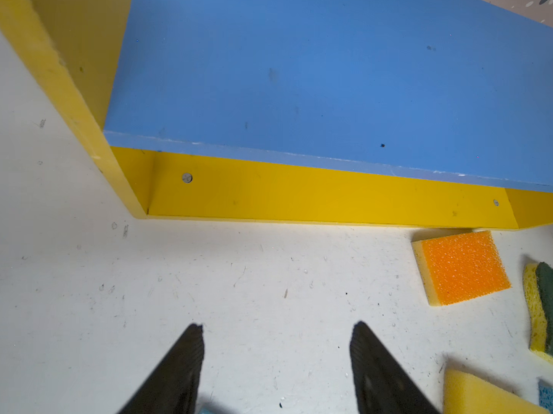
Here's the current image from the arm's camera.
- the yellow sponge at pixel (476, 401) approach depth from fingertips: 7.2 centimetres.
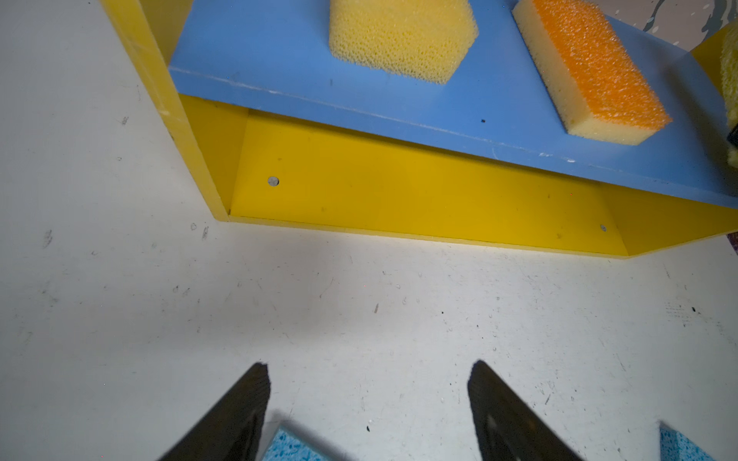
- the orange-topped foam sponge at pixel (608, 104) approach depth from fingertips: 10.5 centimetres.
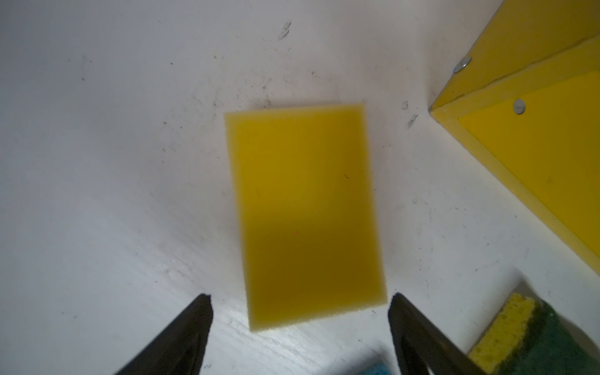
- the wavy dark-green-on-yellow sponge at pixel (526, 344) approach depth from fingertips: 1.2 centimetres.
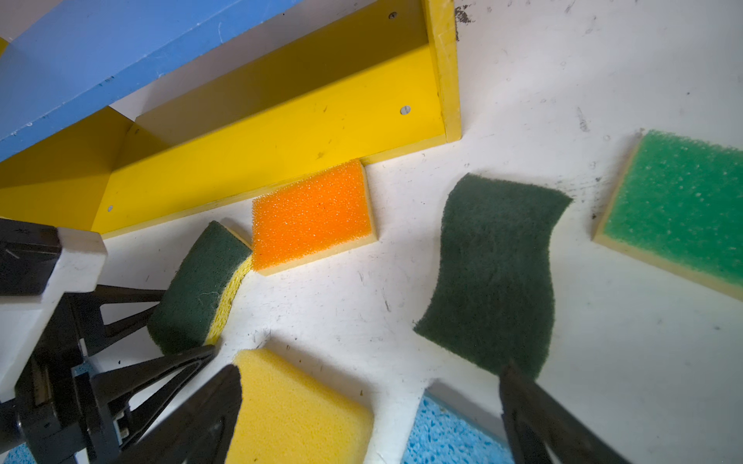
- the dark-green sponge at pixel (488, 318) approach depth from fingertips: 5.3 centimetres.
